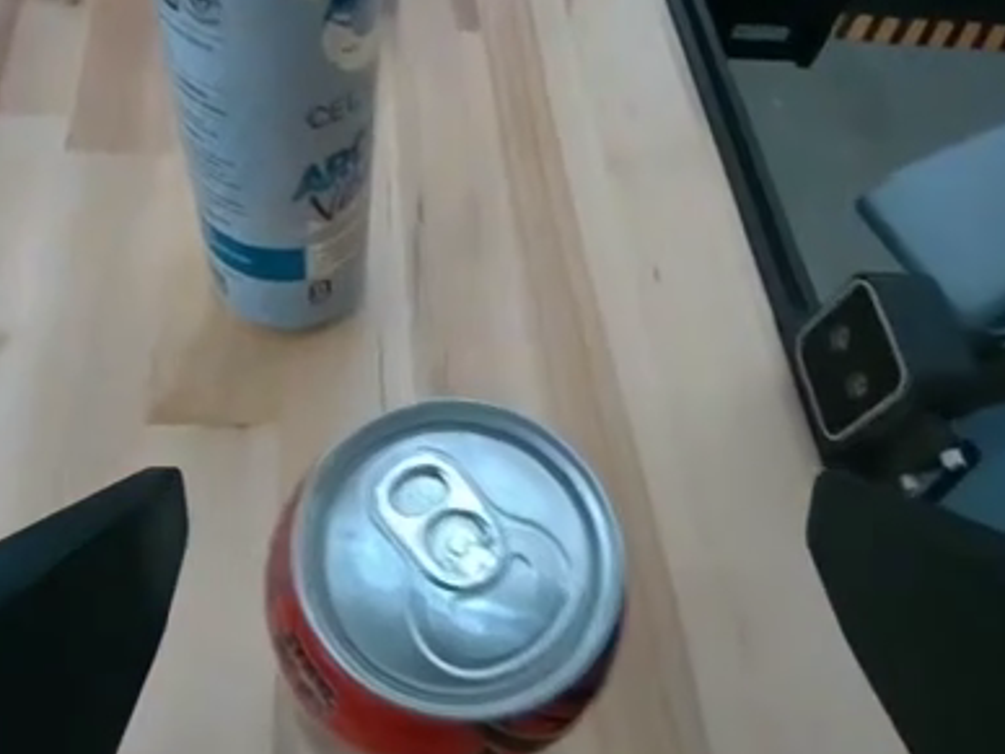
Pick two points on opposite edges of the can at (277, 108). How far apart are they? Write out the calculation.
Actual size ≈ 5.2 cm
Opposite edges: (177, 108), (374, 108)
Apparent size = 374 - 177 = 197 px
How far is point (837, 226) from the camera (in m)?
0.368
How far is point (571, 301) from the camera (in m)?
0.320
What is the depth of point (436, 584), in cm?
13.7
